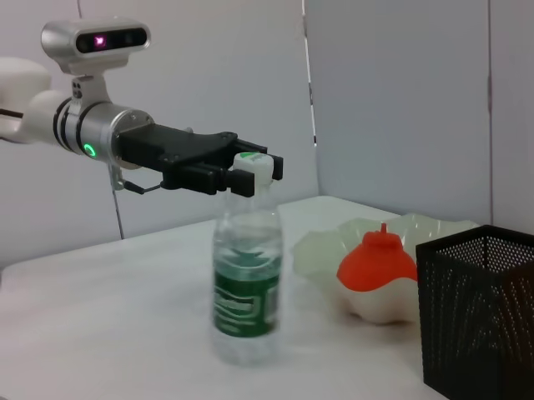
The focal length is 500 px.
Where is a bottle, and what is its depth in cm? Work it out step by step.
Location: (247, 237)
Endpoints: (213, 258), (281, 259)
Size in the image = √((281 − 213)² + (259 − 258)²) = 68 px
Real size ≈ 5.8 cm
Distance from the camera = focal length × real size / size in the image = 500 × 5.8 / 68 = 42.6 cm
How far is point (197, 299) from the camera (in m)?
0.59
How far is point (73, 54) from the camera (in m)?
0.39
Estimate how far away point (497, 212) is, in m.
0.68
